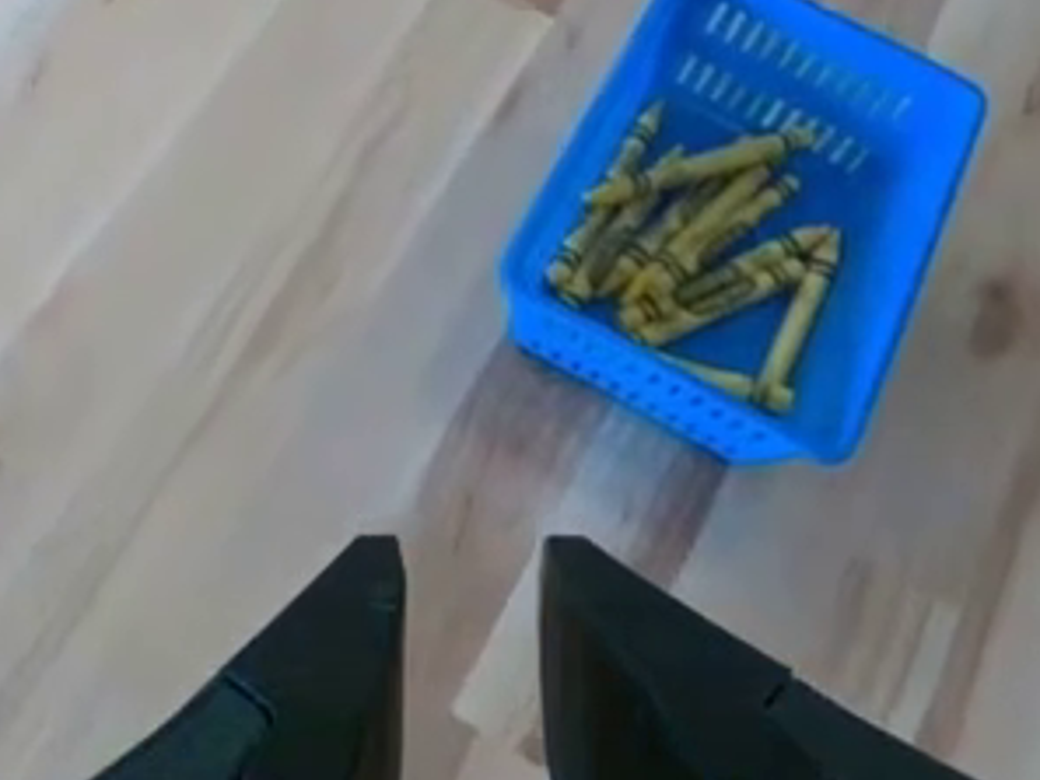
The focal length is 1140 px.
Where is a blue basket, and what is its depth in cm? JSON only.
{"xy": [754, 61], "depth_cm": 40.1}
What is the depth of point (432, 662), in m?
0.347
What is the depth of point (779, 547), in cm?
37.3
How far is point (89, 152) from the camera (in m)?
0.397
